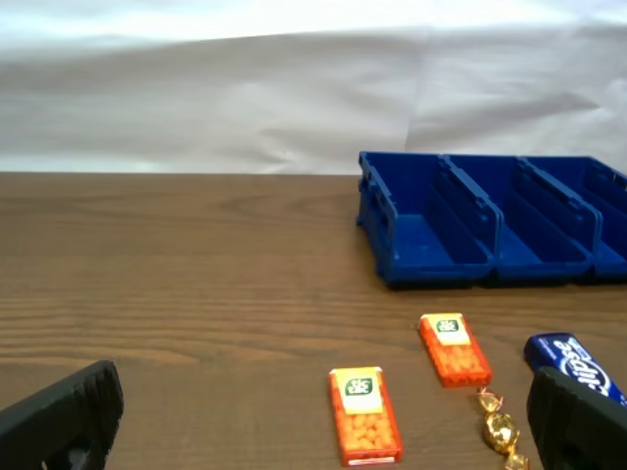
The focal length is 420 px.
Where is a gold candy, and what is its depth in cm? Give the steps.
Location: (500, 431)
Edges: (484, 438), (513, 423)
Apparent span = √((513 − 484)² + (438 − 423)²) = 33 px
Real span ≈ 2.2 cm
Depth = focal length × real span / apparent span = 420 × 2.2 / 33 = 28.0 cm
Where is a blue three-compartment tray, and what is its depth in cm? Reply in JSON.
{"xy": [472, 217], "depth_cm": 41.3}
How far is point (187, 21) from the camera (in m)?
0.501
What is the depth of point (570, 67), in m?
0.573
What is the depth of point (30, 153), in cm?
56.4
